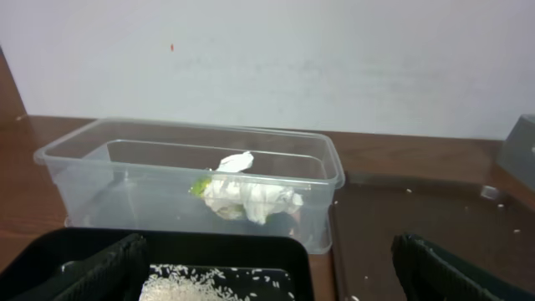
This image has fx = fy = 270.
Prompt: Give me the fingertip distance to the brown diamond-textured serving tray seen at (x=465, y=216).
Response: 41.6 centimeters

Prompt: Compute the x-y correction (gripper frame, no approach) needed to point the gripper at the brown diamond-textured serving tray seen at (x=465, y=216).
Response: right by 28.5 centimeters, down by 18.6 centimeters

